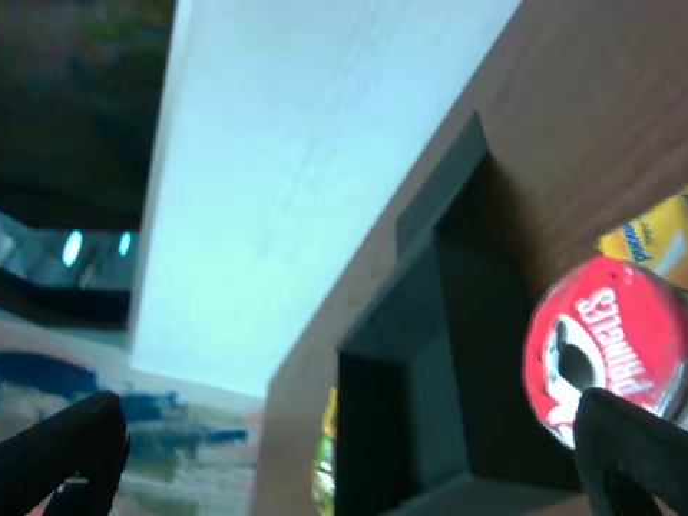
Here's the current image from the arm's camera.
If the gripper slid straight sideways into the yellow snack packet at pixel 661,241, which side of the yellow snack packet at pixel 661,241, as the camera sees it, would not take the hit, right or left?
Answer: right
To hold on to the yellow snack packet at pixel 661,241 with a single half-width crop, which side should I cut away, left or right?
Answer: left
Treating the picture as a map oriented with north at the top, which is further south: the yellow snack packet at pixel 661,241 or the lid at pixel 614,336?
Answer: the lid
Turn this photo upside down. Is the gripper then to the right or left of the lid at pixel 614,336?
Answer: right
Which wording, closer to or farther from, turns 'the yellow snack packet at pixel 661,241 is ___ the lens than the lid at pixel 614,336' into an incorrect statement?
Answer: closer to
